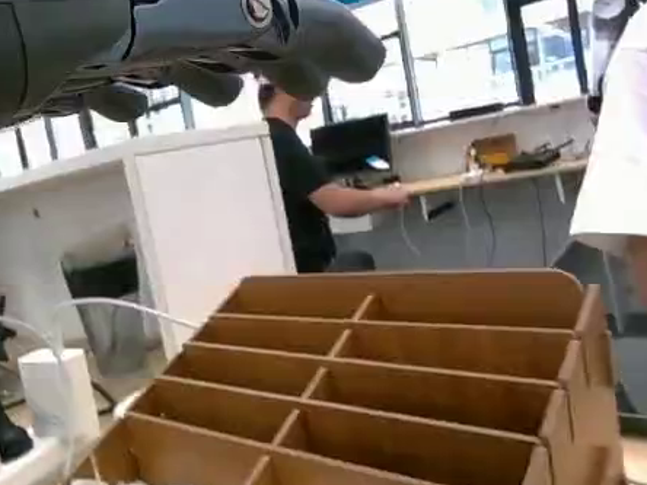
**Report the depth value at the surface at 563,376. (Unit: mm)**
226

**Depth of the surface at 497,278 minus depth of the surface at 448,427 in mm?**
48

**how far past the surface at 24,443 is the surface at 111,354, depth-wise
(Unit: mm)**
226

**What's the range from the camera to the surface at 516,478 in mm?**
216

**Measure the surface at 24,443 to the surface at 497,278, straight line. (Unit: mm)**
346

